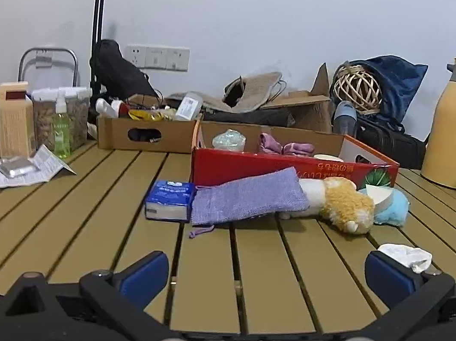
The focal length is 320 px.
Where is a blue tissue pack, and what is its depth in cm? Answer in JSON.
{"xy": [168, 199], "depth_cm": 36.3}
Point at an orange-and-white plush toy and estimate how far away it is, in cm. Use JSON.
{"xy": [339, 202], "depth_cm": 39.1}
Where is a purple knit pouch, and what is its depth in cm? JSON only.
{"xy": [247, 198], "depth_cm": 37.1}
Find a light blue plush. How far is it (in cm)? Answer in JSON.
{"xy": [392, 209], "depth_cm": 42.2}
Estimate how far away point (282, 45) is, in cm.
116.1
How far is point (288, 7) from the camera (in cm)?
111.4
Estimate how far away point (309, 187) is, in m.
0.410
